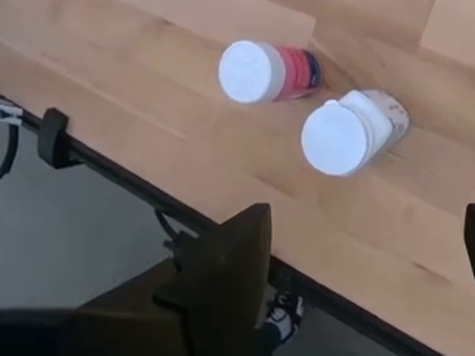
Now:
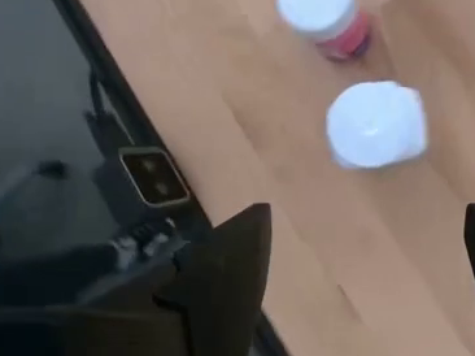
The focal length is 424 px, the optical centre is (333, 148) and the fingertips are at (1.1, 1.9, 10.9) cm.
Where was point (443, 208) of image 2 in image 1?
[456, 158]
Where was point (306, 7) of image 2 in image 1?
[246, 85]
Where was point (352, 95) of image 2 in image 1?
[310, 125]
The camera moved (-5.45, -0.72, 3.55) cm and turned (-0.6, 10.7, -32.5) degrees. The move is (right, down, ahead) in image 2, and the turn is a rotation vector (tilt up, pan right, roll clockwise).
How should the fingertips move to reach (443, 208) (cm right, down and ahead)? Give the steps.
In image 1: (456, 158)
Lens distortion: small
With the camera's turn undone = (456, 158) rotated by (0.6, -10.7, 32.5) degrees = (355, 194)
Shift in x = 355 - 443 = -88 px
Pixels from centre = 355 - 333 = 22 px
Depth = (focal length × move right - pixels from centre × move ahead) / shift = (424 × (-5.45) - 22 × 3.55) / (-88) = (-2310.8 - 78.1) / (-88) = -2388.9 / (-88) = 27.1 cm
Right of the camera = (x - centre x) × depth / focal length = (443 - 333) × 27.1 / 424 = 7.0 cm
Down from the camera = (y - centre y) × depth / focal length = (208 - 148) × 27.1 / 424 = 3.8 cm
Offset = (right, down, depth) - fingertips = (7.0, 3.8, 27.1) - (1.1, 1.9, 10.9) = (5.9, 1.9, 16.2) cm
Is that point where the fingertips would close? no
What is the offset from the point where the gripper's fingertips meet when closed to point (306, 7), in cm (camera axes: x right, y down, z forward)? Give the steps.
In image 1: (246, 85)
Lens distortion: small
With the camera's turn undone = (246, 85) rotated by (0.6, -10.7, 32.5) degrees = (216, 16)
Shift in x = 216 - 306 = -90 px
Pixels from centre = 216 - 333 = -117 px
Depth = (focal length × move right - pixels from centre × move ahead) / shift = (424 × (-5.45) - (-117) × 3.55) / (-90) = (-2310.8 - (-415.35)) / (-90) = -1895.45 / (-90) = 21.1 cm
Right of the camera = (x - centre x) × depth / focal length = (306 - 333) × 21.1 / 424 = -1.3 cm
Down from the camera = (y - centre y) × depth / focal length = (7 - 148) × 21.1 / 424 = -7.0 cm
Offset = (right, down, depth) - fingertips = (-1.3, -7.0, 21.1) - (1.1, 1.9, 10.9) = (-2.4, -8.9, 10.2) cm
Is that point where the fingertips would close? no
